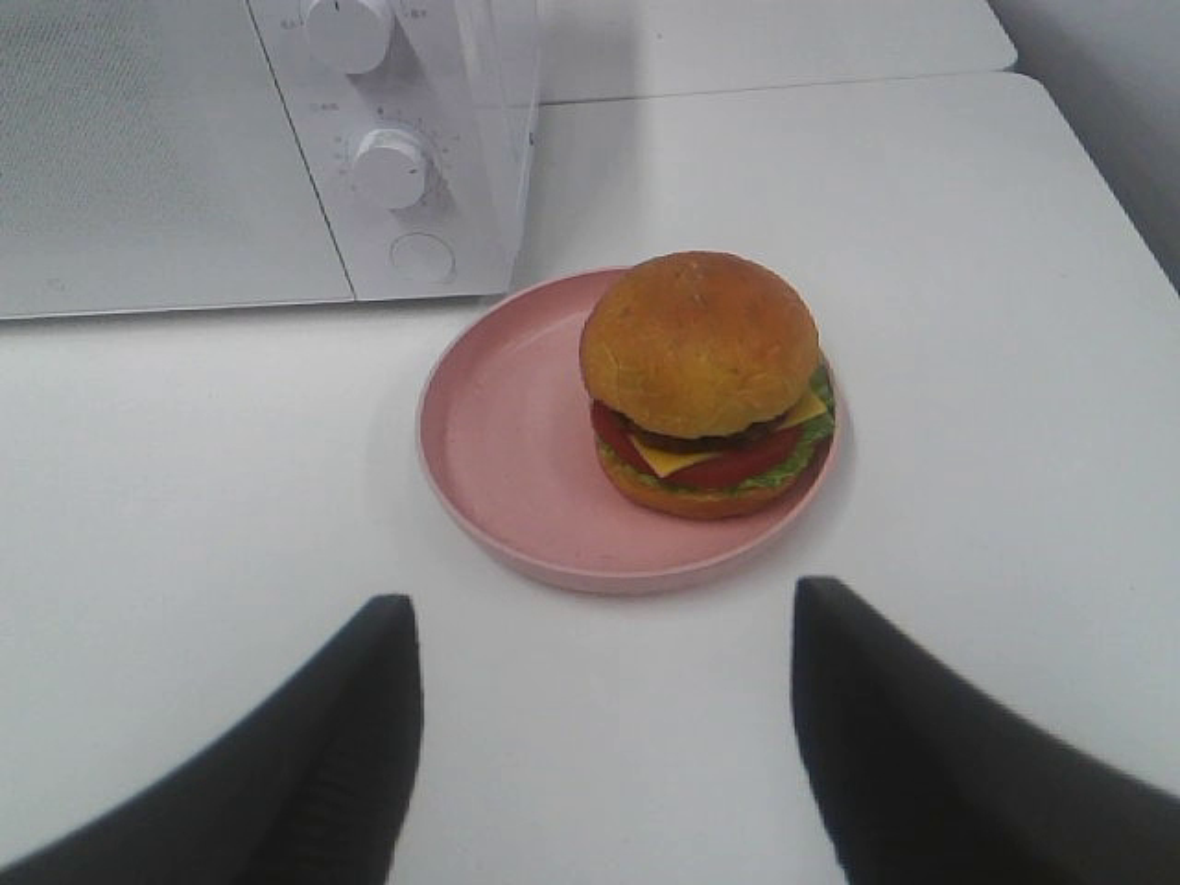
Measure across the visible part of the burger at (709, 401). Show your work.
True span ~ 11.6 cm
Endpoints: (681, 254), (732, 514)
Span in pixels = sqrt((732 - 681)**2 + (514 - 254)**2) = 265 px
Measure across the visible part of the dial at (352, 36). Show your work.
True span ~ 3.6 cm
Endpoints: (306, 36), (389, 36)
Span in pixels = 389 - 306 = 83 px
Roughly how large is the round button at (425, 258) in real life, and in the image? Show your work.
True span ~ 3.4 cm
Endpoints: (391, 258), (452, 258)
Span in pixels = 452 - 391 = 61 px
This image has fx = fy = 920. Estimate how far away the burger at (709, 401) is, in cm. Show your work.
Distance = focal length * true span / span in pixels = 920 * 11.6 / 265 = 40.3 cm
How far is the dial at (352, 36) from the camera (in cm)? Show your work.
Distance = focal length * true span / span in pixels = 920 * 3.6 / 83 = 39.9 cm
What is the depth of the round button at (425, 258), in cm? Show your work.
Distance = focal length * true span / span in pixels = 920 * 3.4 / 61 = 51.3 cm
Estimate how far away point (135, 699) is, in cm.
39.5
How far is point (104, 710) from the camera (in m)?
0.393
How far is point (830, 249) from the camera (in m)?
0.570
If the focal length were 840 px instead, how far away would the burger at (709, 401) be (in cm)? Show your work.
Distance = focal length * true span / span in pixels = 840 * 11.6 / 265 = 36.8 cm
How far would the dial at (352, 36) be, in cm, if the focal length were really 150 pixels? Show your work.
Distance = focal length * true span / span in pixels = 150 * 3.6 / 83 = 6.5 cm
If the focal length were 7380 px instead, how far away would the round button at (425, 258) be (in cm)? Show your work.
Distance = focal length * true span / span in pixels = 7380 * 3.4 / 61 = 411.3 cm
